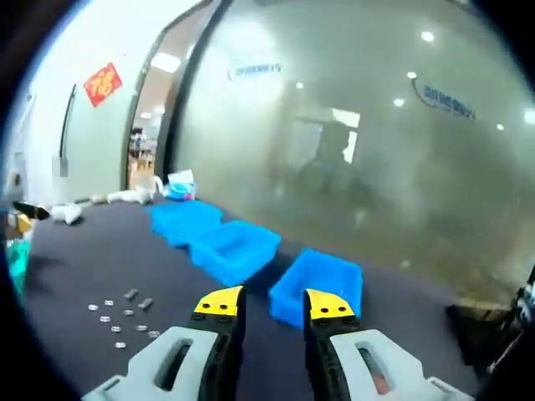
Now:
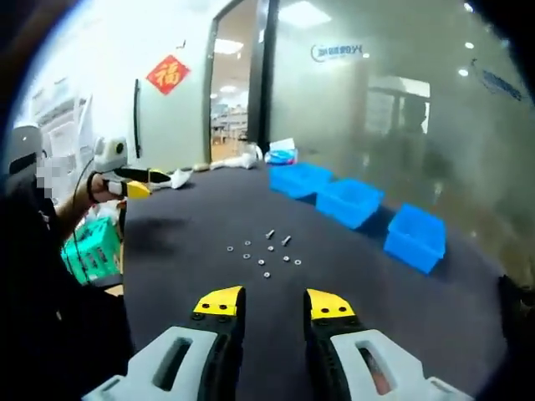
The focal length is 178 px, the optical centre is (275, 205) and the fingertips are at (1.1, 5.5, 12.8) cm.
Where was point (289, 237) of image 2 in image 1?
[151, 301]
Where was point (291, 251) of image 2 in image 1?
[150, 319]
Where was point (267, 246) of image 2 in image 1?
[126, 310]
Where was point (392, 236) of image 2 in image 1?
[278, 302]
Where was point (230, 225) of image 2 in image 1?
[99, 276]
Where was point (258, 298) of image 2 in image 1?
[114, 368]
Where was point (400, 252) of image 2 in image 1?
[288, 318]
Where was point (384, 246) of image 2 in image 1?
[271, 311]
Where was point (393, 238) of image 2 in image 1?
[280, 304]
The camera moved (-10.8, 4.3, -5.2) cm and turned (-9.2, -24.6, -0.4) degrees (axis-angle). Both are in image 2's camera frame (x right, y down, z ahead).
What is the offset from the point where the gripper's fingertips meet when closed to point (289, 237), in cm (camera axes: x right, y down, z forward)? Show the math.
Same point in image 1: (151, 301)
Lens distortion: too large to triangulate
Estimated depth ≈ 30.6 cm
Right of the camera = (x - centre x) · depth / focal length = (289 - 275) · 30.6 / 178 = 2.4 cm
Down from the camera = (y - centre y) · depth / focal length = (237 - 205) · 30.6 / 178 = 5.5 cm
From the fingertips = (right, down, depth) - fingertips = (2.4, 5.5, 30.6) - (1.1, 5.5, 12.8) = (1.3, 0.0, 17.8) cm
Between the fingers? no
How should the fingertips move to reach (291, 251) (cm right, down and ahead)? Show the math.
Same point in image 1: (150, 319)
Lens distortion: too large to triangulate
Estimated depth ≈ 27.6 cm
Right of the camera ≈ 2.5 cm
Down from the camera ≈ 7.3 cm
From the fingertips = (right, down, depth) - fingertips = (2.5, 7.3, 27.6) - (1.1, 5.5, 12.8) = (1.4, 1.8, 14.8) cm
Between the fingers? no
